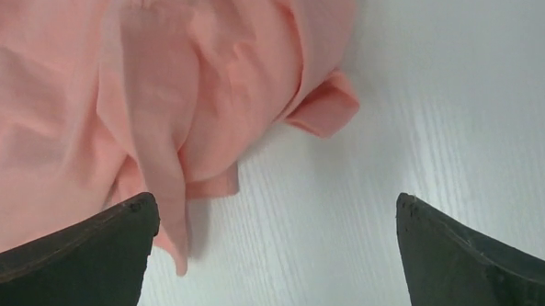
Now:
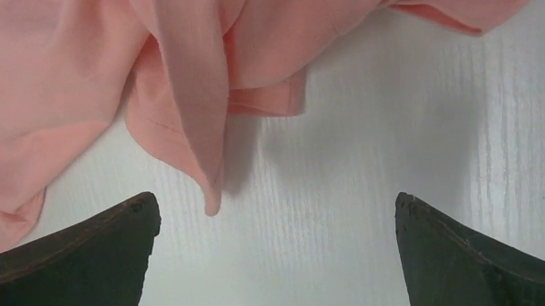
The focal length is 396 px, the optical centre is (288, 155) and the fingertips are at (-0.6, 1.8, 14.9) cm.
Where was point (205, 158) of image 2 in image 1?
[172, 232]
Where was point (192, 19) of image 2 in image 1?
[156, 144]
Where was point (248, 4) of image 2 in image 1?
[191, 132]
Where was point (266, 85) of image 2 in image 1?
[210, 177]
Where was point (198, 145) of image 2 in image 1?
[168, 227]
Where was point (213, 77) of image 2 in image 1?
[174, 180]
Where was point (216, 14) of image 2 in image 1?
[171, 140]
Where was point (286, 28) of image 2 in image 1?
[218, 142]
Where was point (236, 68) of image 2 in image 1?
[188, 170]
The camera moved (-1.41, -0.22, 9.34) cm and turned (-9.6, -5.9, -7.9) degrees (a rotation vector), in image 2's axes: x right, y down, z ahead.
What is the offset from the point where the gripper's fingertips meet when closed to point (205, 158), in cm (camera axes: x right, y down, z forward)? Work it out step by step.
Same point in image 1: (172, 232)
Lens distortion: small
Corrected for the turn = (172, 232) rotated by (9.6, 5.9, 7.9) degrees = (212, 151)
Shift in x = 212 - 205 = 7 px, too small to triangulate
Depth by eye ≈ 18.4 cm
Right of the camera = (x - centre x) × depth / focal length = (205 - 288) × 18.4 / 396 = -3.9 cm
Down from the camera = (y - centre y) × depth / focal length = (158 - 155) × 18.4 / 396 = 0.1 cm
From the fingertips = (right, down, depth) - fingertips = (-3.9, 0.1, 18.4) - (-0.6, 1.8, 14.9) = (-3.3, -1.7, 3.5) cm
Is that point where the fingertips would close? no
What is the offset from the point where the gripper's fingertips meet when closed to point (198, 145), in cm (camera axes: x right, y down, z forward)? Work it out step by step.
Same point in image 1: (168, 227)
Lens distortion: small, but the parallax is too slight for a reliable depth
Depth by eye ≈ 17.8 cm
Right of the camera = (x - centre x) × depth / focal length = (198 - 288) × 17.8 / 396 = -4.0 cm
Down from the camera = (y - centre y) × depth / focal length = (145 - 155) × 17.8 / 396 = -0.4 cm
From the fingertips = (right, down, depth) - fingertips = (-4.0, -0.4, 17.8) - (-0.6, 1.8, 14.9) = (-3.4, -2.2, 2.9) cm
Is that point where the fingertips would close? no
